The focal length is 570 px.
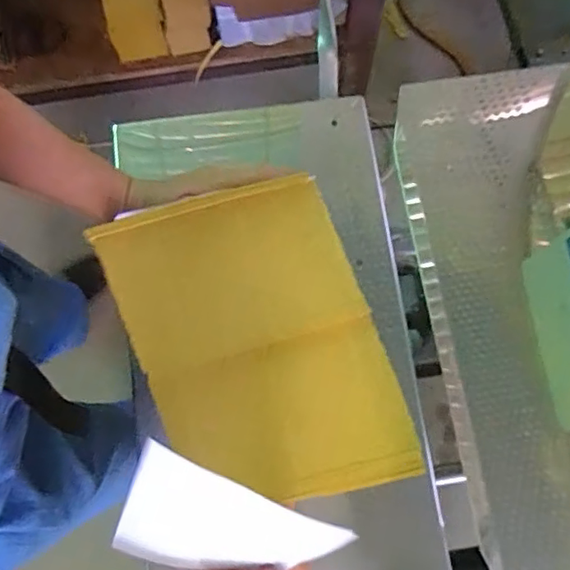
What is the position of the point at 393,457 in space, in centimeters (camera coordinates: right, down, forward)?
(7.4, 11.7, 38.3)

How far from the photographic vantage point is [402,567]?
1.679 ft

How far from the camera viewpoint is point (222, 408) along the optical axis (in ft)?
1.280

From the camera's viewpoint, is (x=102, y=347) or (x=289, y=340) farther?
(x=102, y=347)

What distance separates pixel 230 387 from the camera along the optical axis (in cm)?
39.2

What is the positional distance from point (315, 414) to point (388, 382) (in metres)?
0.056

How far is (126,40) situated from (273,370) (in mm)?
801

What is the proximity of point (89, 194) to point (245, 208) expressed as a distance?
0.435 feet

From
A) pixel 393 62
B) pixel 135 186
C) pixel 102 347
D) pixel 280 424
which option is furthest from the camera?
pixel 393 62

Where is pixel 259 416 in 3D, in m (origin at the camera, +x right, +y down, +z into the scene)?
(-0.018, 0.090, 0.389)

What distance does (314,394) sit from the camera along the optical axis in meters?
0.391

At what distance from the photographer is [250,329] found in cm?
39.8

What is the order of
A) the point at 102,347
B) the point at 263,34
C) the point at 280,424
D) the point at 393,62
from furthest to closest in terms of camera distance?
the point at 393,62 → the point at 102,347 → the point at 263,34 → the point at 280,424

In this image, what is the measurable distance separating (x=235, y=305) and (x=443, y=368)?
0.680 ft

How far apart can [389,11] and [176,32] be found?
2.314 ft

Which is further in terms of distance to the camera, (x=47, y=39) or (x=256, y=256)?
(x=47, y=39)

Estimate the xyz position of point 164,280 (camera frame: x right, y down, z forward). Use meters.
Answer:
(-0.084, -0.003, 0.397)

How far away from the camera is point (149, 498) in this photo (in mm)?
291

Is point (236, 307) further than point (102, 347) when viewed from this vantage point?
No

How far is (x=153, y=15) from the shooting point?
932mm

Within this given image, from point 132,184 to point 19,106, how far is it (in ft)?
0.312

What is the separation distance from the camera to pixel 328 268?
403 millimetres

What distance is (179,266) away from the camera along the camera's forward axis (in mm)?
399
